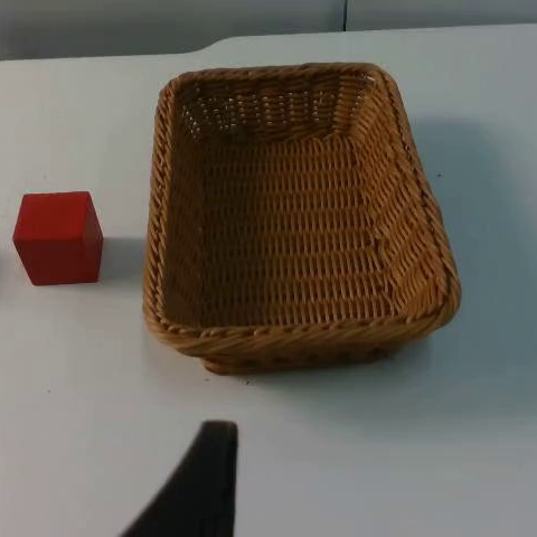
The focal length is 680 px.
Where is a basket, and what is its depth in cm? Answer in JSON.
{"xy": [299, 213], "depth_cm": 55.7}
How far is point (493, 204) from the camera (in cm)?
56.6
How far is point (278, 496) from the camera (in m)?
0.408
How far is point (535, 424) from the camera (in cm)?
43.3
